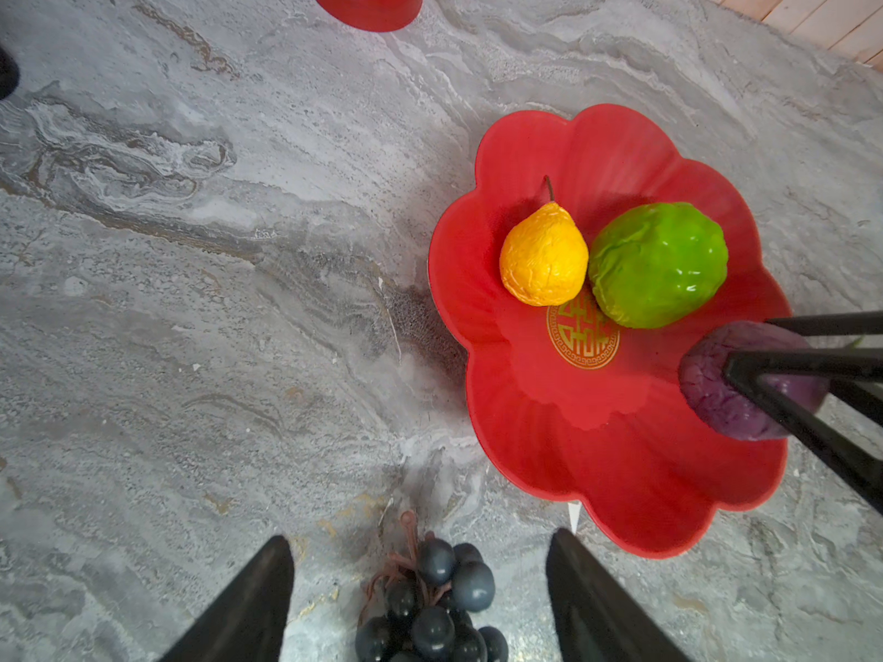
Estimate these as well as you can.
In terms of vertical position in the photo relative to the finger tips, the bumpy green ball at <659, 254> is further up.
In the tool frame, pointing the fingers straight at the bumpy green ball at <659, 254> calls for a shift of 14.2 centimetres right and 3.4 centimetres up.
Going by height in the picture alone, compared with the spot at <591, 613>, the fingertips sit higher.
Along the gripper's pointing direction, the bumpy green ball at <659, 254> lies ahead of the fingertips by 15.0 centimetres.
